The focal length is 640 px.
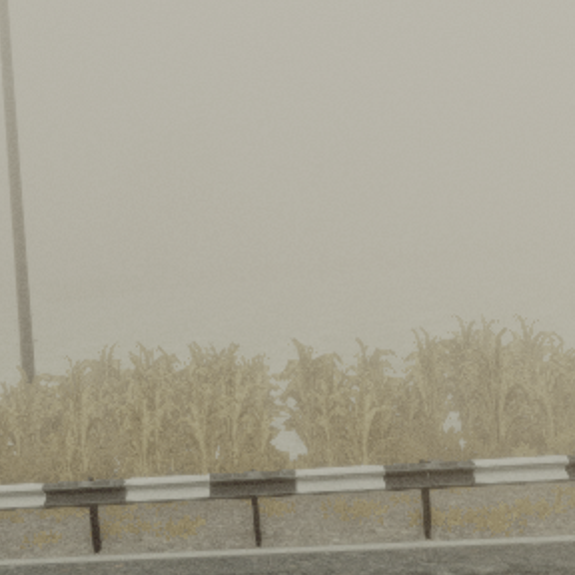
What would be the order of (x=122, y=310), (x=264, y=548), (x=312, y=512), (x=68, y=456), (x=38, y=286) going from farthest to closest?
1. (x=38, y=286)
2. (x=122, y=310)
3. (x=68, y=456)
4. (x=312, y=512)
5. (x=264, y=548)

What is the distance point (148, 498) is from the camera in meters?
7.27

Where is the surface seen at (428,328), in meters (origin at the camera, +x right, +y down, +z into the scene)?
(5.85, 1.85, 27.80)

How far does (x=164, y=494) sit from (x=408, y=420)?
16.0ft

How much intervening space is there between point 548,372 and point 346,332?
18297 mm

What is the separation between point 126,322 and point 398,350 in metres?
22.1

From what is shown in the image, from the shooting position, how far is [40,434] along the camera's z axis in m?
11.1

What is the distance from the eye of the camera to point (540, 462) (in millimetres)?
7338

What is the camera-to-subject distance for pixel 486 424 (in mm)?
10484

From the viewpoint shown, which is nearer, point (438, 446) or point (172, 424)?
point (172, 424)

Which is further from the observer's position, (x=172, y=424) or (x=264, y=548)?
(x=172, y=424)

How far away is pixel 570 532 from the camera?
301 inches

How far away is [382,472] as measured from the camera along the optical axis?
7296 millimetres

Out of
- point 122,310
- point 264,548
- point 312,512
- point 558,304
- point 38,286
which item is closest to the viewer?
point 264,548

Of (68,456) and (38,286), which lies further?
(38,286)

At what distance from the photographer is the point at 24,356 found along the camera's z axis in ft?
44.3
